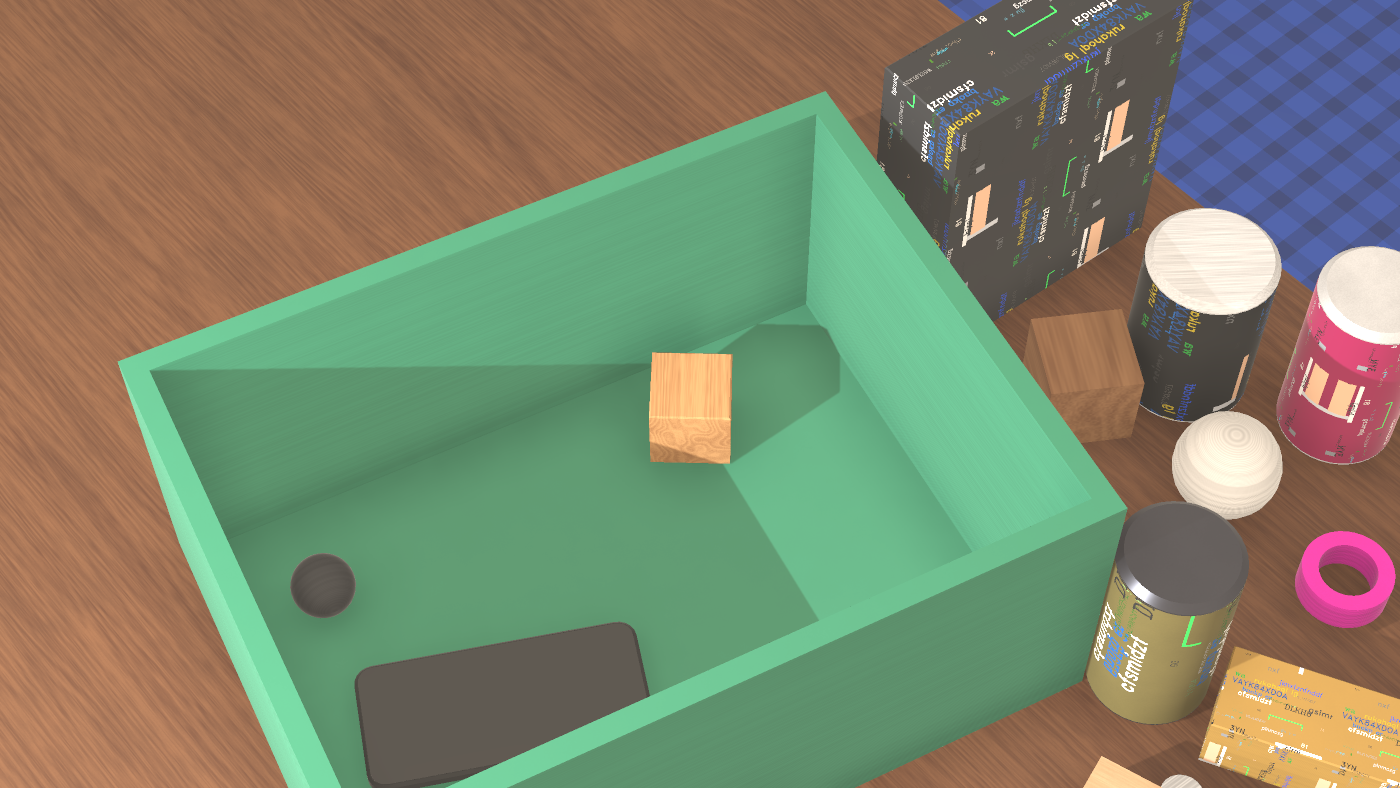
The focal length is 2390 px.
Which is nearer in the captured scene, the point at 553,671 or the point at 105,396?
the point at 553,671

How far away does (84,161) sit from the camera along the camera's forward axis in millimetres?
1489

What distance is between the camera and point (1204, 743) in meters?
1.23

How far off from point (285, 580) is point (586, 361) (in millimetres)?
208

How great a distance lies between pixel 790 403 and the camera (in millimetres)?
1377

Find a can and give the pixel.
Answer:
(1166,611)

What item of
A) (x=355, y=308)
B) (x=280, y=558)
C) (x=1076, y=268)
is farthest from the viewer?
(x=1076, y=268)

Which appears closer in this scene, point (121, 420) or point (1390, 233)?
point (121, 420)

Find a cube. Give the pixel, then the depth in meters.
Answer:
(690, 408), 1.320 meters

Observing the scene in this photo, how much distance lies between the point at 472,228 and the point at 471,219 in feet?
0.74

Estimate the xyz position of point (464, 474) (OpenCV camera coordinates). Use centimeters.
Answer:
(-13.3, 4.5, 134.9)

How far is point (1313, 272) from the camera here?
98.45 inches

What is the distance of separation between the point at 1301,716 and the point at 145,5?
0.86 metres

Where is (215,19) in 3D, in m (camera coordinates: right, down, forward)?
(-0.316, -0.244, 1.560)

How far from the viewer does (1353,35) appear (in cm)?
269.8

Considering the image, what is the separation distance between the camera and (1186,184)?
2571mm

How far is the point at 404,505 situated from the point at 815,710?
30.6cm

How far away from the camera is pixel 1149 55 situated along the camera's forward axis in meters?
1.31

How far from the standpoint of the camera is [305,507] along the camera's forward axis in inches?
52.59
